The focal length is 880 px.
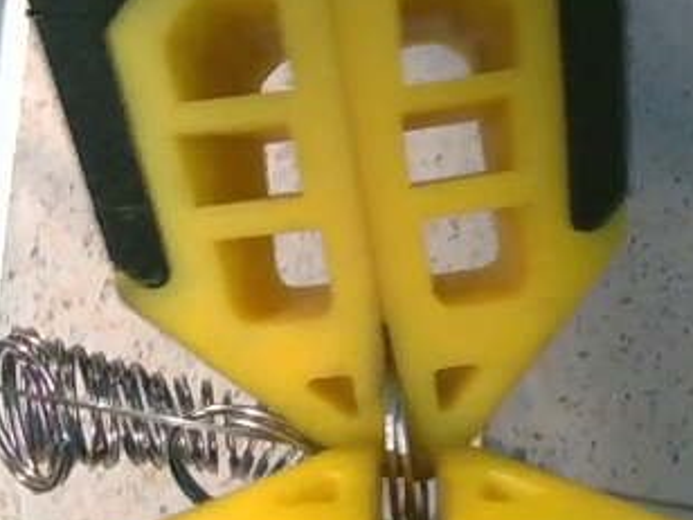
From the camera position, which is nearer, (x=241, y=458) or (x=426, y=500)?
(x=426, y=500)

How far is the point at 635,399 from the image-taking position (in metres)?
0.304

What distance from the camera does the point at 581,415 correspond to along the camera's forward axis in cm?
30.1

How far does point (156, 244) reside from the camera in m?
0.088

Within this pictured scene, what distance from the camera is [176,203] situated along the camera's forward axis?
3.38 inches

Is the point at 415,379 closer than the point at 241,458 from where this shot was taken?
Yes

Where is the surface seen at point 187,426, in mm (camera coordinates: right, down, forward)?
(-48, 50, 280)

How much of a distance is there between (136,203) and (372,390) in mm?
31

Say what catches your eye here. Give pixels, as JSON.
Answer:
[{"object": "keyring", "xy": [102, 419]}, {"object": "small metal split ring", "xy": [401, 442]}]

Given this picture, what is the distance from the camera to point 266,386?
95mm

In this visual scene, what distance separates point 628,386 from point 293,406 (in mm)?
234

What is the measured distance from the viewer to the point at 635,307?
0.311 meters

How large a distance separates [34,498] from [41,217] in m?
0.088

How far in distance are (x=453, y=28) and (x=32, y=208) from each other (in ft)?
0.777

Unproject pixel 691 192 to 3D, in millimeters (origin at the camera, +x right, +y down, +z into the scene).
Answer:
(129, -25, 322)

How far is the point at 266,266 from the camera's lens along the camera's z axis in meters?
0.097

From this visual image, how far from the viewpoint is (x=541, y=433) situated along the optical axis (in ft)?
0.978

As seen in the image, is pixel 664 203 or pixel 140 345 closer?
pixel 140 345
